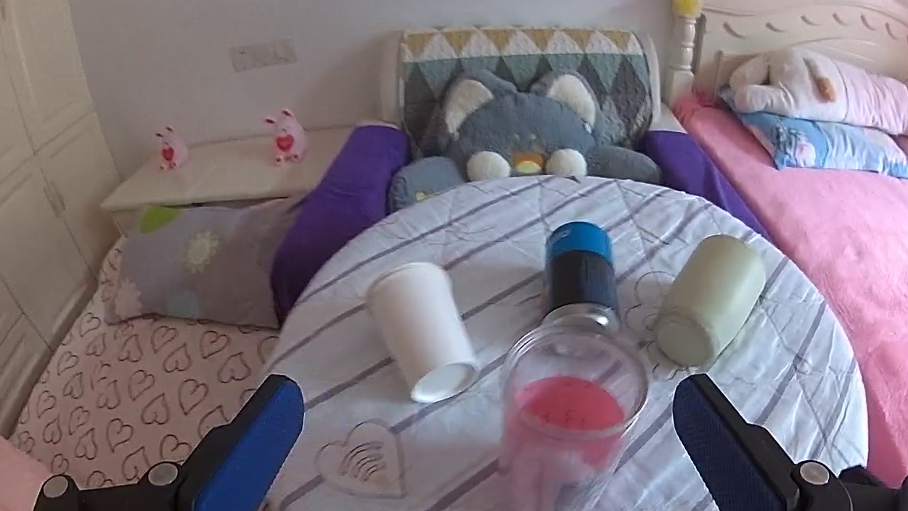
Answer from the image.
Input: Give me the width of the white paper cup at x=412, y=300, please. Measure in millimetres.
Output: Looks like 60mm.
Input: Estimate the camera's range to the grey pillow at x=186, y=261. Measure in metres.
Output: Approximately 0.970m.
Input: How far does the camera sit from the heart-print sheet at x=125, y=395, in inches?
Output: The heart-print sheet at x=125, y=395 sits about 30.5in away.
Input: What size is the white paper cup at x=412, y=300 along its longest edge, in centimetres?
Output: About 10.8cm, I think.
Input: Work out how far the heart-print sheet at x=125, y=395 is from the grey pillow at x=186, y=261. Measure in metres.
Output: Close to 0.387m.
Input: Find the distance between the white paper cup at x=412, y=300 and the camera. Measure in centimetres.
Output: 33.4cm, roughly.
